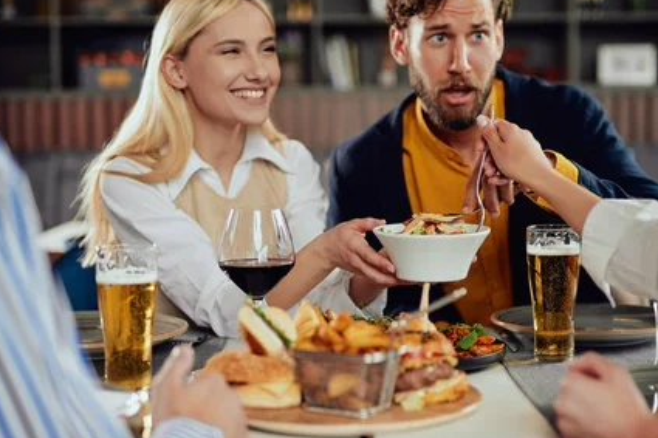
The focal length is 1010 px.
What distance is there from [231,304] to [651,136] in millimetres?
4370

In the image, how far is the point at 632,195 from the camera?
224 cm

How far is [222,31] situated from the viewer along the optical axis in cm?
230

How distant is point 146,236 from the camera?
2066 mm

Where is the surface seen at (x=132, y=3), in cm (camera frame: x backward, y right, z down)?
(-589, -113, -124)

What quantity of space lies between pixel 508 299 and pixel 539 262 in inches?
32.3

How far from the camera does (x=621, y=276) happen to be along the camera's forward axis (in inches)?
51.4

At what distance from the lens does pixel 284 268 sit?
159 cm

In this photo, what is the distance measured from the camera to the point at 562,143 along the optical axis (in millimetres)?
2388

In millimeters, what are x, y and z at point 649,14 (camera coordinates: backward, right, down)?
(-5835, 1870, -1193)

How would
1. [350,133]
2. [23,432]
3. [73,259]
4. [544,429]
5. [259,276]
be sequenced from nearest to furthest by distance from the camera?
[23,432], [544,429], [259,276], [73,259], [350,133]

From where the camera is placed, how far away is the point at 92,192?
2210 millimetres

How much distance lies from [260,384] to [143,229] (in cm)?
91

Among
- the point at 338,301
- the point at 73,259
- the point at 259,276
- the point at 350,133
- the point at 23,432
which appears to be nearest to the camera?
the point at 23,432

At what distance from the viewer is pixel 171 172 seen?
86.1 inches

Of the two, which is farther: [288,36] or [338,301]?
[288,36]

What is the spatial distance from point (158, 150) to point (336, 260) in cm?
66

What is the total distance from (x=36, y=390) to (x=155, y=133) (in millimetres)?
1537

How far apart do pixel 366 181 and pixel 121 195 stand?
0.64 metres

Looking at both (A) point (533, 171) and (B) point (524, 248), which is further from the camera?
(B) point (524, 248)

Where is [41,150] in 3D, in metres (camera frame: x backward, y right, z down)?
(-5.84, -1.63, -0.39)

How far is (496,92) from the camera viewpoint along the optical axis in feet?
8.30

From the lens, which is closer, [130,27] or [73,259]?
[73,259]
